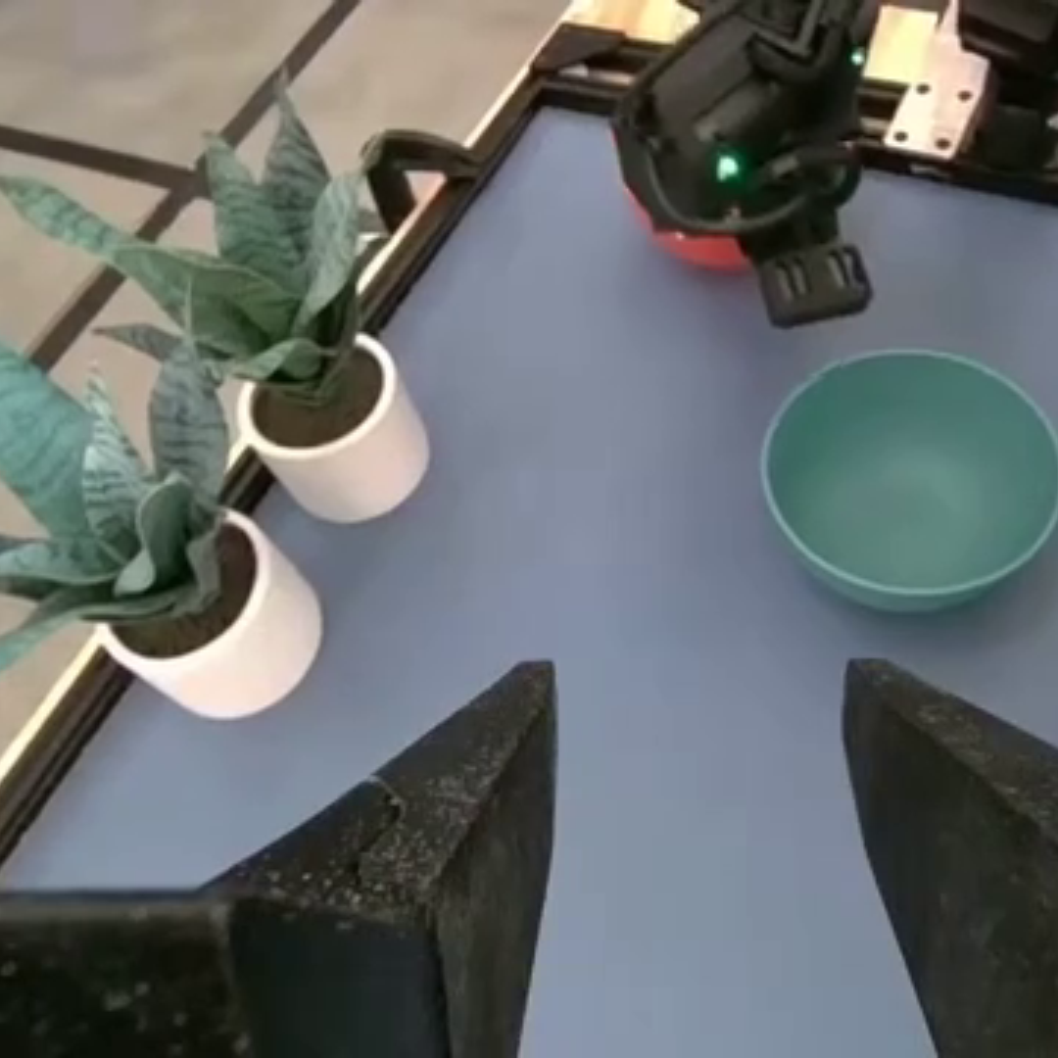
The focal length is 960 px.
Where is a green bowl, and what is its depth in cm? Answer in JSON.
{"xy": [915, 480], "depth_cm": 54.8}
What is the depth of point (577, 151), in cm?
75.0
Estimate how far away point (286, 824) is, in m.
0.501
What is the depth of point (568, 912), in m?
0.463
